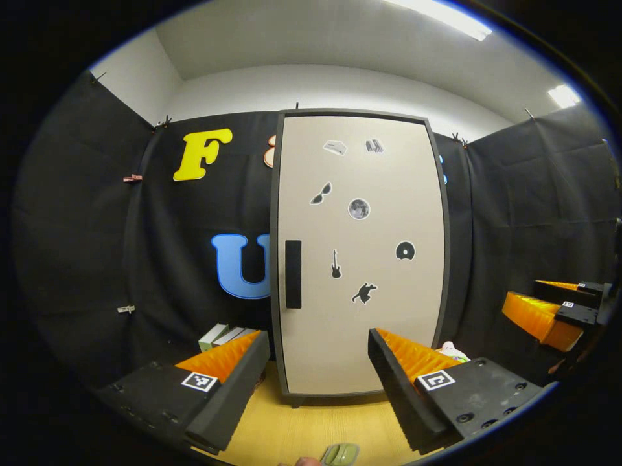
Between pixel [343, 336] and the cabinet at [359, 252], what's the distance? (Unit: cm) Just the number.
21.3
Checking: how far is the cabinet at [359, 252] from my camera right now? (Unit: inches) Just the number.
15.9
